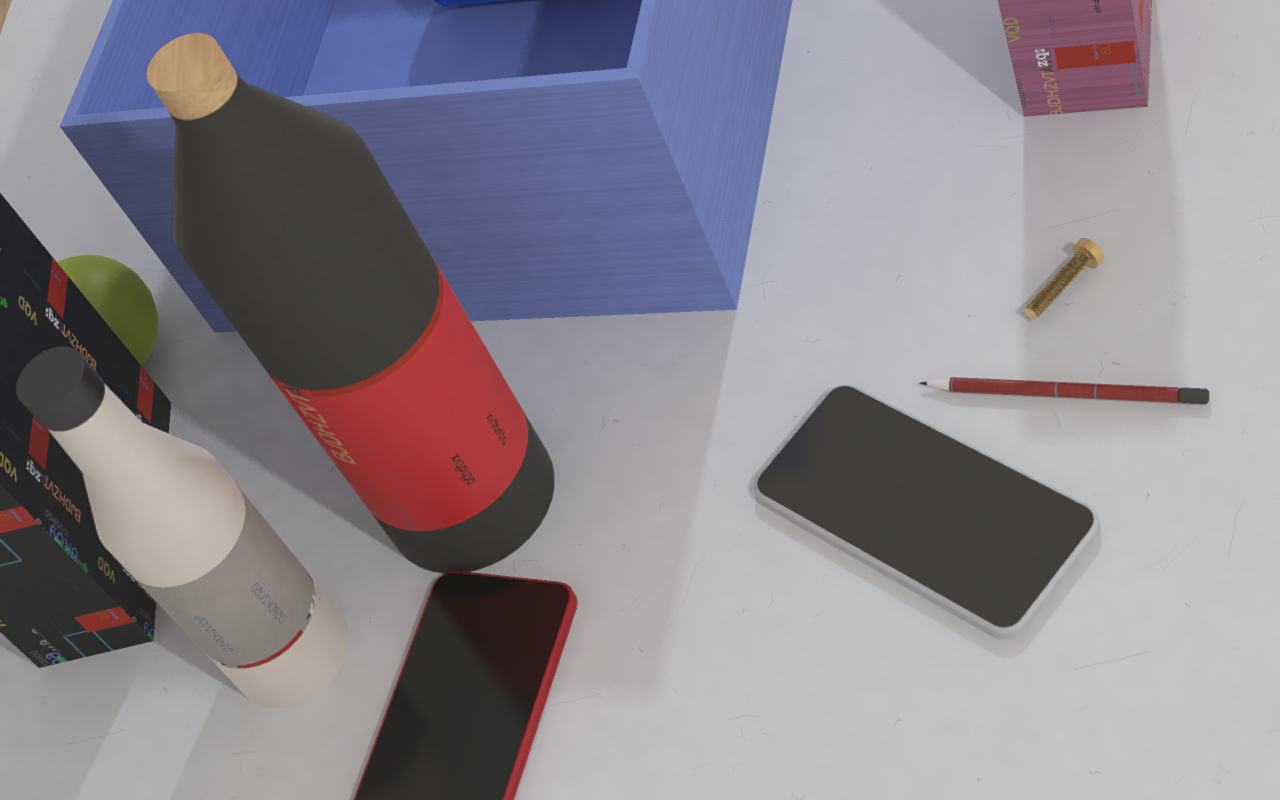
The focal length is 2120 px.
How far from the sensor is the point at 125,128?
102.7 cm

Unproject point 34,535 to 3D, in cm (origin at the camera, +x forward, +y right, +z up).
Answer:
(97.3, -27.8, -6.2)

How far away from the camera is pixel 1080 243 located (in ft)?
3.304

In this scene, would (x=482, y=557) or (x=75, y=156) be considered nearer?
(x=482, y=557)

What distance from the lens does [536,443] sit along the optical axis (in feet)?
3.342

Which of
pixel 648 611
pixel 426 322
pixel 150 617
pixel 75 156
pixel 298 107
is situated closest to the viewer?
pixel 298 107

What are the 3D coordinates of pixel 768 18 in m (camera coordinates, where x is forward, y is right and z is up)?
(1.135, 0.069, 0.204)

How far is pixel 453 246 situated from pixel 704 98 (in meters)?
0.147

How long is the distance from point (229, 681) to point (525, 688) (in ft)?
0.522

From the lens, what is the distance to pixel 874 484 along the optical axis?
97.1cm

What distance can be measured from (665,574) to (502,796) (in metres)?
0.129

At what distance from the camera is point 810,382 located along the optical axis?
1026 millimetres

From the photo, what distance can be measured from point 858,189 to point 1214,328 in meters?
0.204

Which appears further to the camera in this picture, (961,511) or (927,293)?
(927,293)

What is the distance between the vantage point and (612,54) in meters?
1.196

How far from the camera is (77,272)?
1.126 meters

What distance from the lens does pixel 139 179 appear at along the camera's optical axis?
106.0 cm
